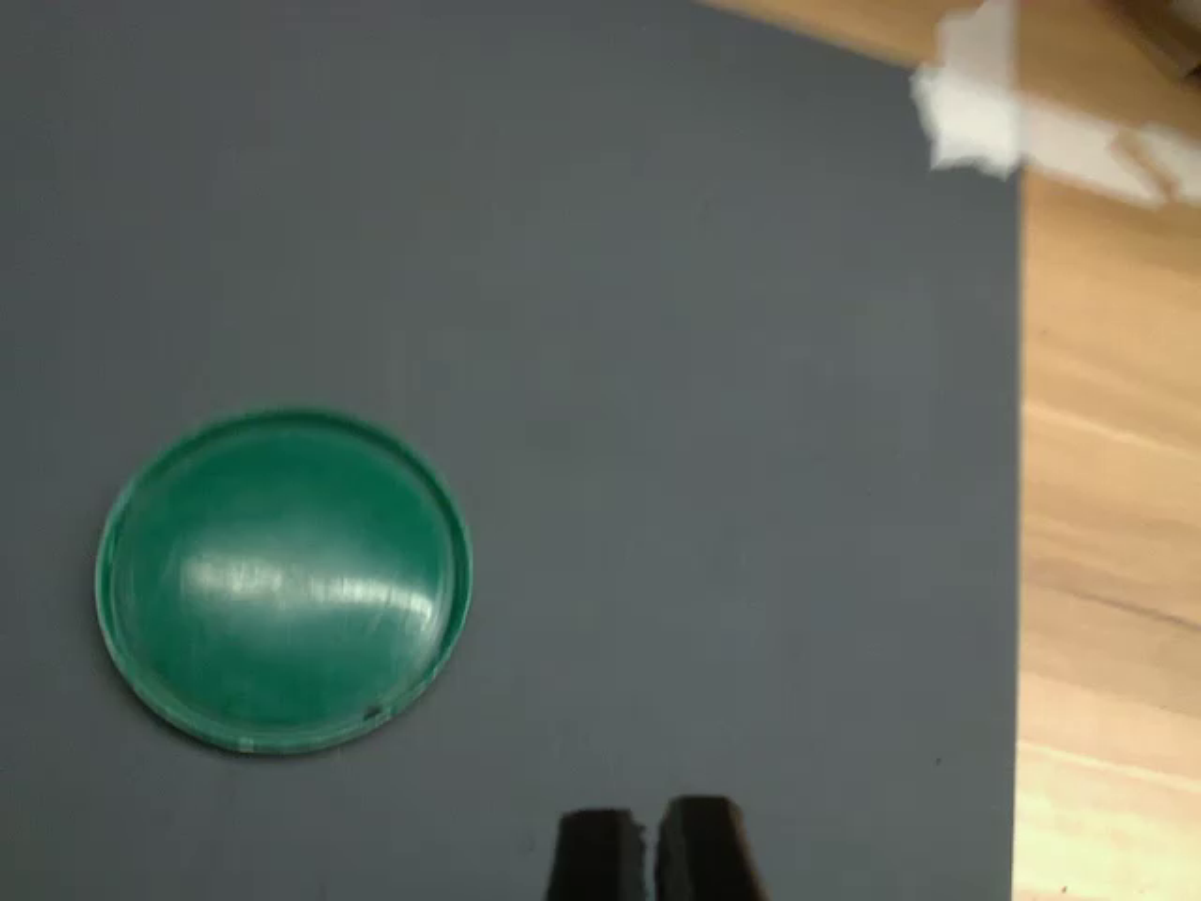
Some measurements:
Prompt: Let's figure out how wide the green lid is.
Response: 9 cm

